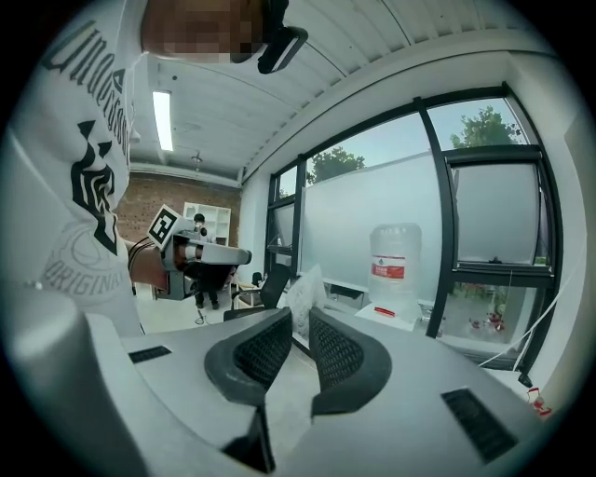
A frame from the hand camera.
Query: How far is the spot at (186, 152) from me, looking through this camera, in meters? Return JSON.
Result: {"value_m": 2.09}
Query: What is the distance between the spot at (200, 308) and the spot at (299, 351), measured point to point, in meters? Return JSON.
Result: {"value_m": 1.87}
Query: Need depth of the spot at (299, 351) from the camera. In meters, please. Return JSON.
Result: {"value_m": 1.35}
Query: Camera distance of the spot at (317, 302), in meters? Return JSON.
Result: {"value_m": 0.11}
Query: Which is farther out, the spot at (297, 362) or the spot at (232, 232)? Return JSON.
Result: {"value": "spot at (232, 232)"}
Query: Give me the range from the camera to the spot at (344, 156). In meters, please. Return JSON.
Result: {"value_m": 1.55}
